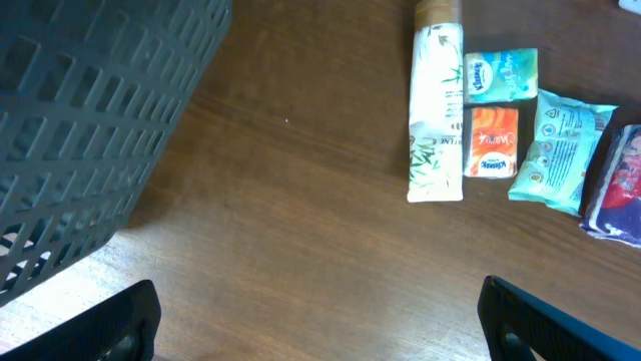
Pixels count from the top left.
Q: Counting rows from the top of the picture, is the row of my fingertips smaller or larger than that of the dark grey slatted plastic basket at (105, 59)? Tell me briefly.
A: The row number is larger for the fingertips.
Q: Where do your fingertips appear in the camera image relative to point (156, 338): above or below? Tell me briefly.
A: The fingertips appear above point (156, 338) in the camera image.
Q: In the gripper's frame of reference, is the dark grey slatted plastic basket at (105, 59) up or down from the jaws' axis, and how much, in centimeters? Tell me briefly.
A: It's 5.2 centimeters up.
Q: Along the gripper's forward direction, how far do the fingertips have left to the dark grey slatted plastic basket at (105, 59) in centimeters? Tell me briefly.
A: 14.0 centimeters ahead.
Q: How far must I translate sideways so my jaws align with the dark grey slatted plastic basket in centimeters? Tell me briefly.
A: Roughly 13.3 centimeters left.
